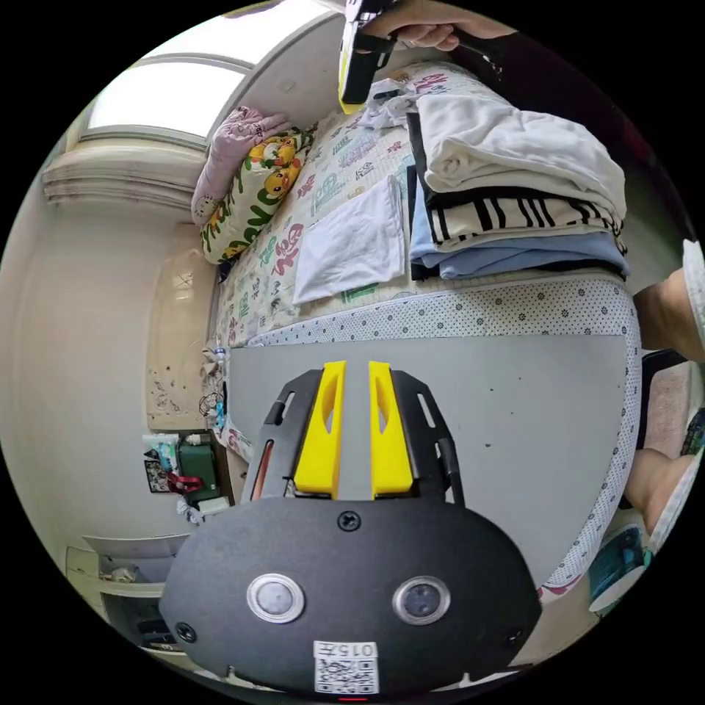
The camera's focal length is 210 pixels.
Query: Report the depth value at the surface at (341,224).
Result: 23.7 inches.
Query: Tell me which of the surface at (191,467) and the surface at (390,240) sits nearer to the lens.
Result: The surface at (390,240).
Query: Which is farther from the spot the photo was taken from, the surface at (507,271) or the surface at (290,231)?
Result: The surface at (290,231).
Query: So how far away from us is the surface at (499,436) in this picture?
Result: 12.7 inches.
Query: Checking: how far is the surface at (490,330) from my camera right now?
Result: 13.7 inches.
